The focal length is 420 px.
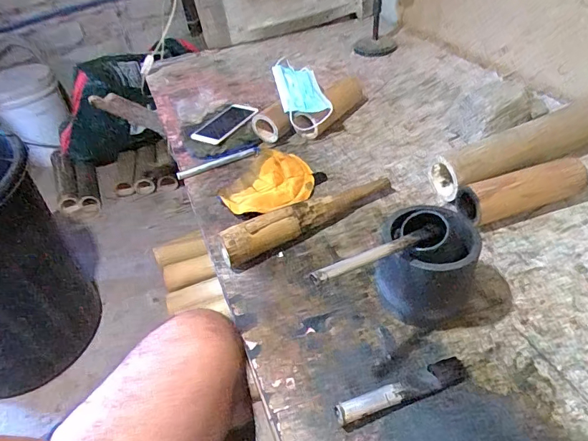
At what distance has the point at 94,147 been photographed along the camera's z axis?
5.334 feet

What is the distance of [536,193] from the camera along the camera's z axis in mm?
568

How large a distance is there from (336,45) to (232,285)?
829 mm

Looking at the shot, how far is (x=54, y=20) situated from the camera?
4.871ft

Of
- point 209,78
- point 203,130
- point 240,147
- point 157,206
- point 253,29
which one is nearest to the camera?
point 240,147

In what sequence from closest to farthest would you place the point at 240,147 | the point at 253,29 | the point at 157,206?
1. the point at 240,147
2. the point at 253,29
3. the point at 157,206

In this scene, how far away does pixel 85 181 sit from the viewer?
1.661m

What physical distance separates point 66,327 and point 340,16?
1136 millimetres

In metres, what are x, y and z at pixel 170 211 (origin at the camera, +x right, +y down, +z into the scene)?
(-0.432, -0.031, 1.478)

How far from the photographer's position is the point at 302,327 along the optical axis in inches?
19.48

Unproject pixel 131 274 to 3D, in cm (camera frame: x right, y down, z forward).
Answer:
(-50.7, 16.8, 132.3)

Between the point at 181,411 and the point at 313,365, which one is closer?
the point at 181,411

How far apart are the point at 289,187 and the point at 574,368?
0.431m

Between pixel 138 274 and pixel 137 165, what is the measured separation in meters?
0.518

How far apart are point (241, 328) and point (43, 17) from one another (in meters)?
1.496

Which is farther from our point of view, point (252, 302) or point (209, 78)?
point (209, 78)

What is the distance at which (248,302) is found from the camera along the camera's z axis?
530mm

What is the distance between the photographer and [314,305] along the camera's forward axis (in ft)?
1.695

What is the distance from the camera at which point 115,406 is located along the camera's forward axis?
398 millimetres

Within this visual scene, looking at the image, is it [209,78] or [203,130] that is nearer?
[203,130]

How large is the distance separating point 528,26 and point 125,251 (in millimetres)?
1242

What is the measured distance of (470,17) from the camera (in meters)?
0.989

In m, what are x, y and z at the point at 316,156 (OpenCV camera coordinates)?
(0.041, -0.116, 0.758)
